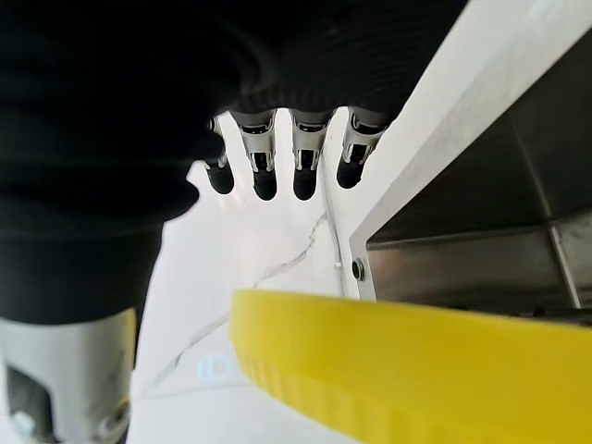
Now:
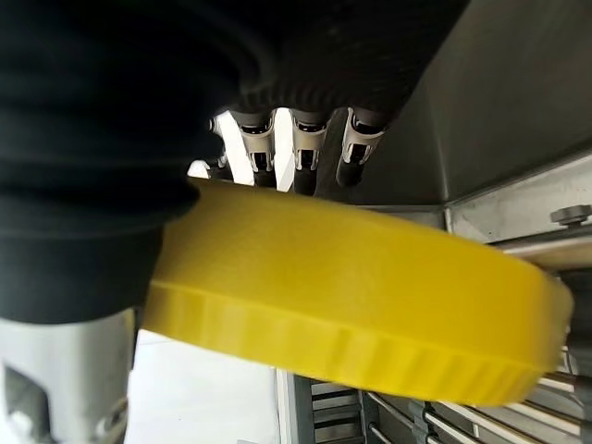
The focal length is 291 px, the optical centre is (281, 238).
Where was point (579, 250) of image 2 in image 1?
out of view
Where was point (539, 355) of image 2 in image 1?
out of view
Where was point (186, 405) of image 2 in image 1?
out of view
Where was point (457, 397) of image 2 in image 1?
out of view
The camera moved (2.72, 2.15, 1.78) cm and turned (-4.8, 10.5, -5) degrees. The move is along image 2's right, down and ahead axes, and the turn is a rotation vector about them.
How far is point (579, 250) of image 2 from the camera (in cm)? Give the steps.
In image 1: out of view, so can't triangulate
Depth ~ 12.2 cm
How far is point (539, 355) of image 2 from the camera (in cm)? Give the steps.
In image 1: out of view, so can't triangulate
Depth ~ 9.9 cm
